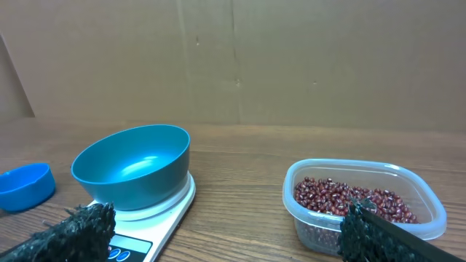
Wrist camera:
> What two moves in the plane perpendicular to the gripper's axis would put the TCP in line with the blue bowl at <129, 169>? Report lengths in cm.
Left by 17.7 centimetres and down by 16.2 centimetres.
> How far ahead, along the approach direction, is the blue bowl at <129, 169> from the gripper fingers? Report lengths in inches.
10.7 inches.
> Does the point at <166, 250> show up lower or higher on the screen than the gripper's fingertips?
Lower.
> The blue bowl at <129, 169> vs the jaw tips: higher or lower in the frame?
Higher.
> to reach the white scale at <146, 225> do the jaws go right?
No.
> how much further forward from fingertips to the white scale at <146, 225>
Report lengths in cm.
16.2 centimetres.
